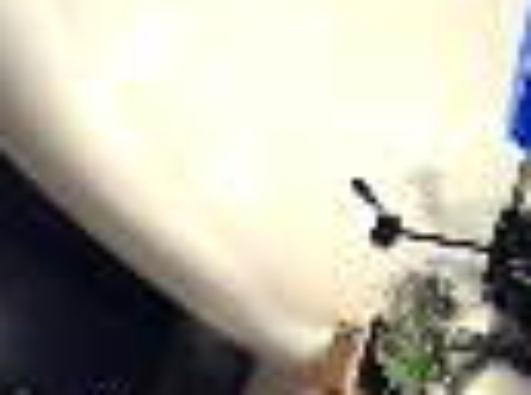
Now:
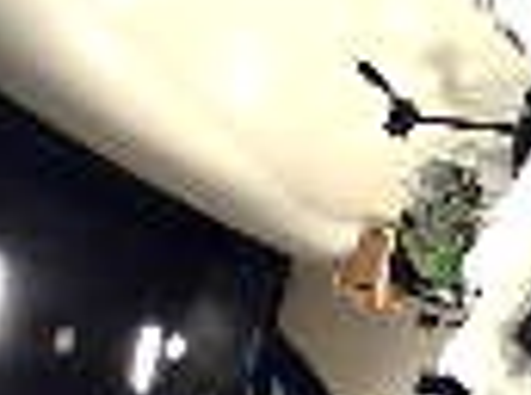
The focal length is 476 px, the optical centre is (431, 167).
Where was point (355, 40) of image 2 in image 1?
[349, 158]
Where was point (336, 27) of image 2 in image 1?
[331, 144]
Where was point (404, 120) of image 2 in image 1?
[387, 232]
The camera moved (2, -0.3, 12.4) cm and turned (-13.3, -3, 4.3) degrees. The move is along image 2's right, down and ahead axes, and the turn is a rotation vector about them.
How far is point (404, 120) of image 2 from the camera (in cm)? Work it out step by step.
Match in image 1: (387, 232)
Lens distortion: small
With the camera's turn undone = (387, 232) rotated by (13.3, 3, -4.3) degrees = (413, 123)
Disparity in x = 413 - 404 = 9 px, too small to triangulate
Estimated depth ≈ 122.5 cm
